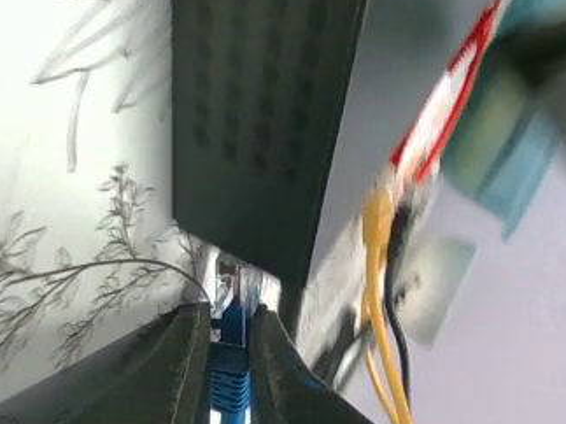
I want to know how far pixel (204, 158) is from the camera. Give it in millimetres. About 104 millimetres.
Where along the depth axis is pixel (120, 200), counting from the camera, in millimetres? About 98 millimetres.
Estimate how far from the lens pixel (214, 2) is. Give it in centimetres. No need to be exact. About 9 centimetres.
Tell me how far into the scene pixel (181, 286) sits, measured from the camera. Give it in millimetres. About 137 millimetres.
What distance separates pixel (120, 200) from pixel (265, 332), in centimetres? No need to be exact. About 4 centimetres.
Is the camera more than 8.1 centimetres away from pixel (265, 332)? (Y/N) Y.
